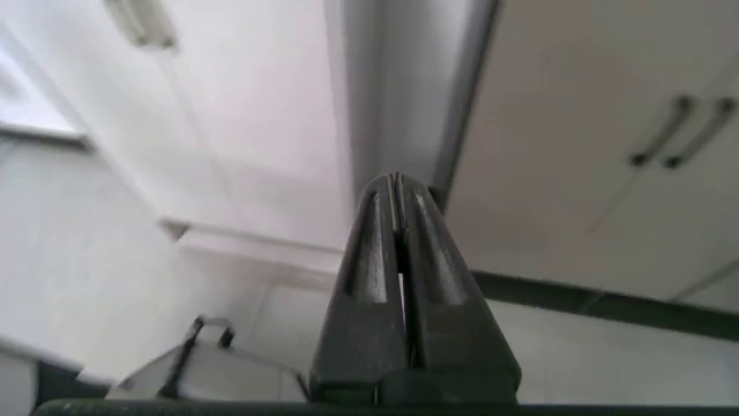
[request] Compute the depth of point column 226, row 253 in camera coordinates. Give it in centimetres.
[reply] 97.2cm
